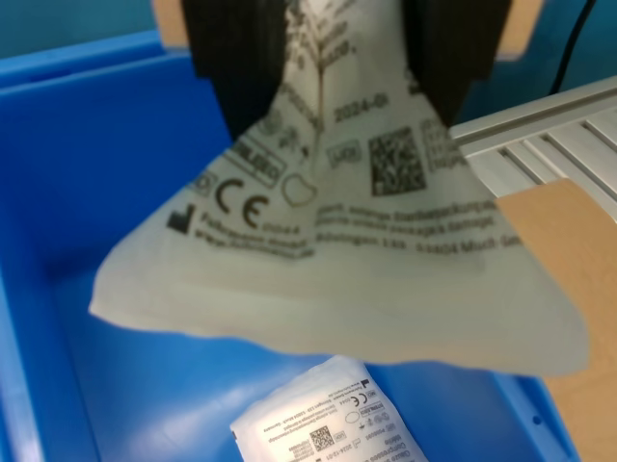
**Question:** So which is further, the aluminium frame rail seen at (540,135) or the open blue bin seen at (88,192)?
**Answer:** the aluminium frame rail

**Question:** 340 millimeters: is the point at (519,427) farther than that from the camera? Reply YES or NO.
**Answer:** NO

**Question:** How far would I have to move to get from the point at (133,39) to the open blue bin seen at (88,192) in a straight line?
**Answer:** approx. 79 millimeters

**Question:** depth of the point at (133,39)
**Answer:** approx. 241 millimeters

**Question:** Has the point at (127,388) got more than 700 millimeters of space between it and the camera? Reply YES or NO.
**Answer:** NO

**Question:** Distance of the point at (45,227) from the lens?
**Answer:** approx. 283 millimeters

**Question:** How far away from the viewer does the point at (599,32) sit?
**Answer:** approx. 555 millimeters

